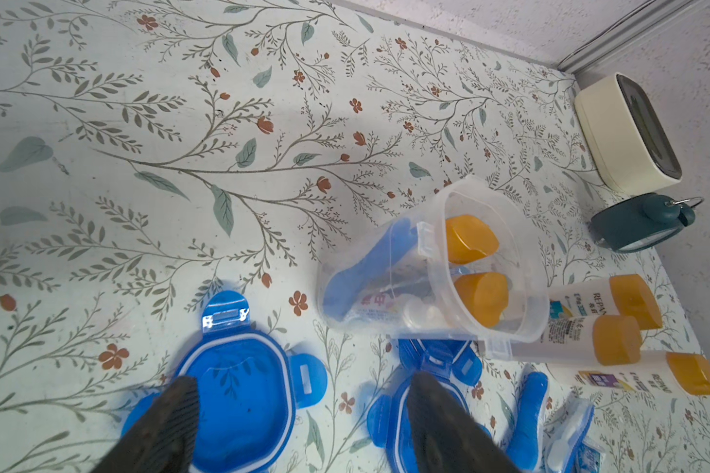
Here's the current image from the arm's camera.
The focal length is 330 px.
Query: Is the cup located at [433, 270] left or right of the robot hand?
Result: right
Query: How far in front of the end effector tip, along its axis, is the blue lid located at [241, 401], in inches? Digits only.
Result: 3.0
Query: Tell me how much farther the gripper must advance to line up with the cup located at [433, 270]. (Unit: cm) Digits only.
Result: 5.9
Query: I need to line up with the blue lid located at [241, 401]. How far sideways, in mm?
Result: left: 47
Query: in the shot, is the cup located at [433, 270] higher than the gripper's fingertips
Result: yes
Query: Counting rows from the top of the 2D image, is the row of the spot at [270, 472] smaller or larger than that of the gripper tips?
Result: larger
